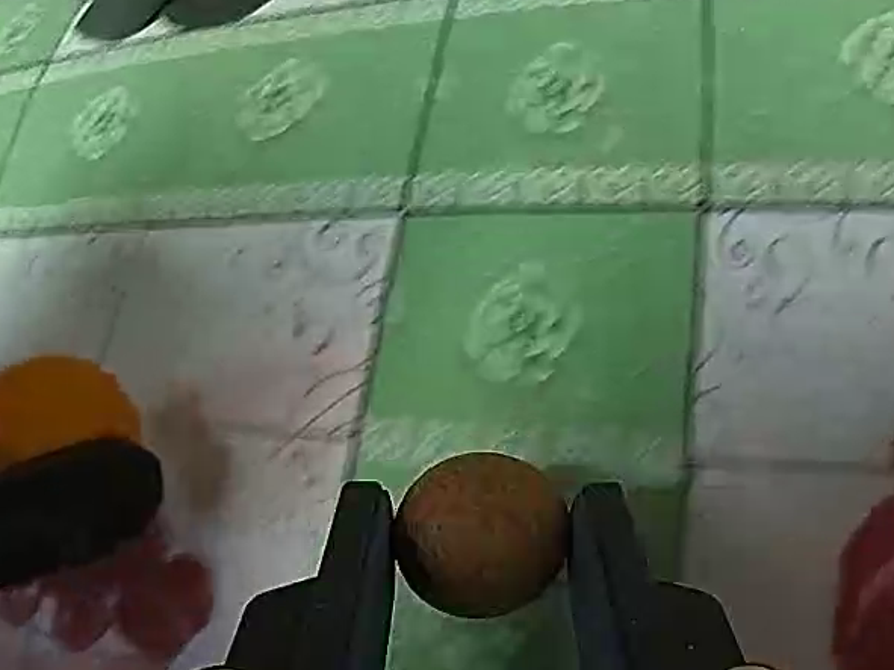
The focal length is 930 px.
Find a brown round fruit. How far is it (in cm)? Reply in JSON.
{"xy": [484, 516], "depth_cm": 11.4}
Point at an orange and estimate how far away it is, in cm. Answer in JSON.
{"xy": [40, 407], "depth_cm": 15.0}
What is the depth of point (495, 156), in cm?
18.3
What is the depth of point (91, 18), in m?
0.260
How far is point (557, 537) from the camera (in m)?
0.117
